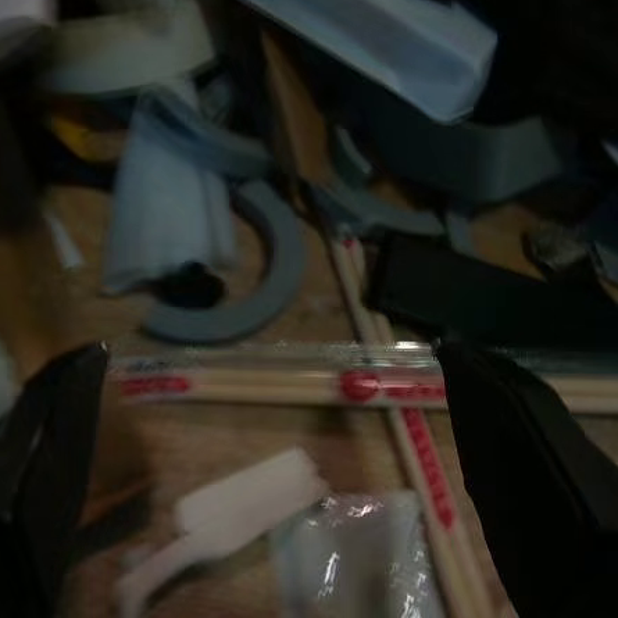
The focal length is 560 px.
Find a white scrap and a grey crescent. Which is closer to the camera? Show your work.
White scrap: at (229, 500), depth ≈ 13.4 cm
Grey crescent: at (285, 260), depth ≈ 16.4 cm
Compare the depths: 13.4 < 16.4
Answer: white scrap
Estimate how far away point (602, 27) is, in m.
0.150
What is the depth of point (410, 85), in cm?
16.7
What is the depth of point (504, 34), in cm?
16.2
